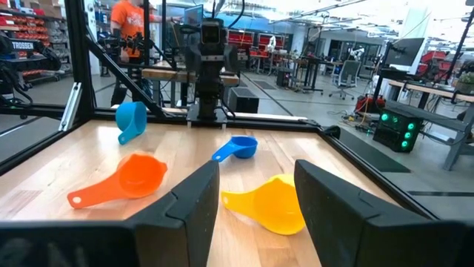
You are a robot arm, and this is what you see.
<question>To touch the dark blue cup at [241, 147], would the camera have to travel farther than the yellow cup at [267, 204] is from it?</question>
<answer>Yes</answer>
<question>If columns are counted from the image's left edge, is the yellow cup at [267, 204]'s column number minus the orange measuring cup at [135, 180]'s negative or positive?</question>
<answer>Positive</answer>
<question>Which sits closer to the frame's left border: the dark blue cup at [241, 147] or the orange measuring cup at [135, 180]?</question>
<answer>The orange measuring cup</answer>
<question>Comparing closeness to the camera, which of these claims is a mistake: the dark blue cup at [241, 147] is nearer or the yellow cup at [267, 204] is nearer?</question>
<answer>The dark blue cup is nearer</answer>
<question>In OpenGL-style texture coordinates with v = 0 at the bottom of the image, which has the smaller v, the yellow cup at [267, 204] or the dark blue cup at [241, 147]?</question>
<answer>The yellow cup</answer>
